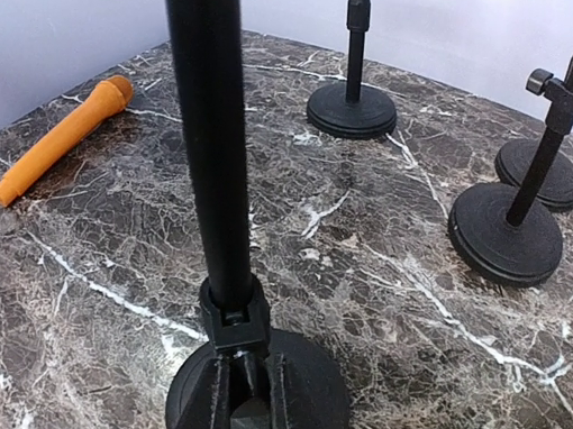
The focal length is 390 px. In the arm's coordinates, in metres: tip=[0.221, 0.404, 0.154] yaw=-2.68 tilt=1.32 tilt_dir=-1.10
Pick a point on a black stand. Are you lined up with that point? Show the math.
Black stand: pixel (252, 391)
Spot straight below the gripper: (250, 380)
Error right in the picture ≈ 0.000 m
Error up in the picture ≈ -0.004 m
Picture right, in the arm's axes = (cos(yaw), sin(yaw)) = (cos(-2.68), sin(-2.68)) = (-0.895, -0.445)
Picture up, in the arm's axes = (-sin(yaw), cos(yaw)) = (0.445, -0.895)
Move = error right × picture right + error up × picture up = 0.000 × (-0.895, -0.445) + (-0.004) × (0.445, -0.895) = (-0.002, 0.004) m
New position = tip + move = (0.221, 0.404) + (-0.002, 0.004) = (0.219, 0.408) m
Length of the move = √((-0.002)² + 0.004²) = 0.004 m
Lined up (within 0.02 m)? 0.004 < 0.02, so yes
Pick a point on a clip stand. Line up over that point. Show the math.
Clip stand: pixel (349, 110)
Spot straight below the gripper: (250, 380)
Error right in the picture ≈ 0.109 m
Error up in the picture ≈ 0.337 m
Picture right, in the arm's axes = (cos(yaw), sin(yaw)) = (cos(-2.68), sin(-2.68)) = (-0.895, -0.445)
Picture up, in the arm's axes = (-sin(yaw), cos(yaw)) = (0.445, -0.895)
Move = error right × picture right + error up × picture up = 0.109 × (-0.895, -0.445) + 0.337 × (0.445, -0.895) = (0.052, -0.350) m
New position = tip + move = (0.221, 0.404) + (0.052, -0.350) = (0.273, 0.054) m
Length of the move = √(0.052² + (-0.350)²) = 0.354 m
Lined up already (within 0.02 m)? 0.354 ≥ 0.02, so no
